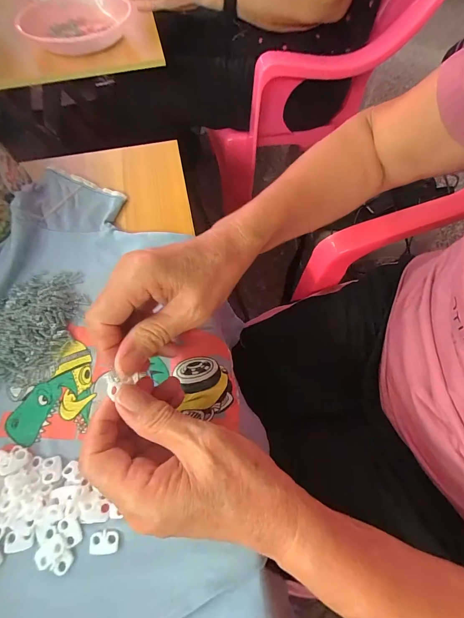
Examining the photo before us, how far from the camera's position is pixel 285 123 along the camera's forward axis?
0.69 meters

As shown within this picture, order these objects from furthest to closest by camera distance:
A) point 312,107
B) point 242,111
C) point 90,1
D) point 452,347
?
point 242,111 → point 312,107 → point 90,1 → point 452,347

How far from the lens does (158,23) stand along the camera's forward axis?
0.57 metres

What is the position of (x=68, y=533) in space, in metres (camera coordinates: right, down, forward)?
(-0.109, 0.149, 0.216)

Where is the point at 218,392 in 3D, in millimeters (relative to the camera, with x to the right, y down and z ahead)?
(-11, 66, 255)

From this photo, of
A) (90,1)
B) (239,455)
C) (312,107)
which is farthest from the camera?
(312,107)

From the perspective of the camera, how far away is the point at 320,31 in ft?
1.91

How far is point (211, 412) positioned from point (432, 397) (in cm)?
20.5

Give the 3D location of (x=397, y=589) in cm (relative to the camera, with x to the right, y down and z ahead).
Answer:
(9.1, 15.4, 17.9)

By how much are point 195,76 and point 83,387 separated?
69.4 centimetres

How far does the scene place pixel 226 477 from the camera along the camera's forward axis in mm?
174

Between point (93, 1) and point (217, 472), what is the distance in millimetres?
780

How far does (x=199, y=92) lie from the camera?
0.69 m

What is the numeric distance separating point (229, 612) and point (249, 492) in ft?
0.29

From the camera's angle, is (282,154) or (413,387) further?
(282,154)

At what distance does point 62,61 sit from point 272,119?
1.363ft

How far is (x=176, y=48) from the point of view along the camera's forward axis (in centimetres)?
60.5

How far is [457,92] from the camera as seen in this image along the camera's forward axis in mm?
216

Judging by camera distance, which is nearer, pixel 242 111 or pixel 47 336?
pixel 47 336

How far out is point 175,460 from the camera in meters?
0.18

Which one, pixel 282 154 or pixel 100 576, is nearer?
pixel 100 576

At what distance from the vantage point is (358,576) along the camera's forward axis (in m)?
0.18
